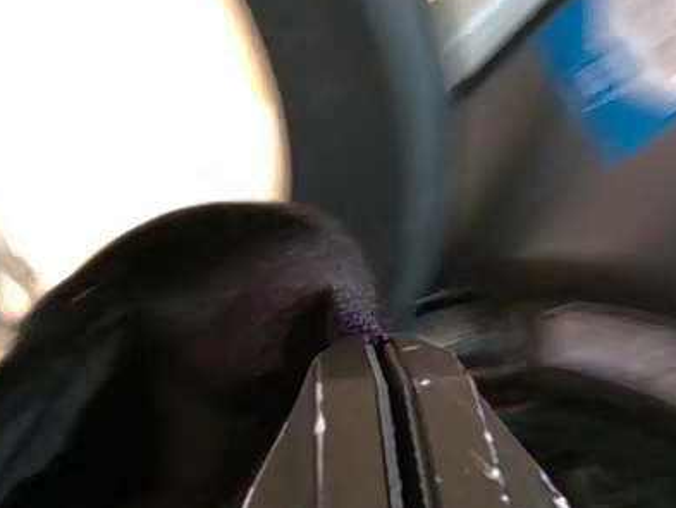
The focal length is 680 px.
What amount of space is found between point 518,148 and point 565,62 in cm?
3.5

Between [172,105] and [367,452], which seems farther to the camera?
[172,105]

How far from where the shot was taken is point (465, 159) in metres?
0.280

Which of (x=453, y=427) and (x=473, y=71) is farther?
(x=473, y=71)

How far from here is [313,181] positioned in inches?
8.58

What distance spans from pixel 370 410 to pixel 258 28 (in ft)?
0.495

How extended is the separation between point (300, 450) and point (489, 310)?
23.1 cm

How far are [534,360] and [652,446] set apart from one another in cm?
4.8

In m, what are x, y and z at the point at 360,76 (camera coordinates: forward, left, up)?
(0.199, -0.006, 0.051)

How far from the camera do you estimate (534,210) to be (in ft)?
0.868

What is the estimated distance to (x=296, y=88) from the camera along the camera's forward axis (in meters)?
0.201

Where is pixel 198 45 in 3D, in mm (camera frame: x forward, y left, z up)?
(197, 41, 60)

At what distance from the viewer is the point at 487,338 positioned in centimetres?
27.0

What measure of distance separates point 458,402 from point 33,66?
19.4 cm

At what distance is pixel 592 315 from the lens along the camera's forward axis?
254 millimetres

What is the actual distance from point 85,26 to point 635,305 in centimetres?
20.4

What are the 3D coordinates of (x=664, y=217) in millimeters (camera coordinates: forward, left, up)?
(232, -109, 12)

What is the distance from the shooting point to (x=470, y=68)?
0.260m

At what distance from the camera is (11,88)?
8.50 inches

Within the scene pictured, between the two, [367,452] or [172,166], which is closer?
[367,452]

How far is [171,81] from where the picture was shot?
205 millimetres
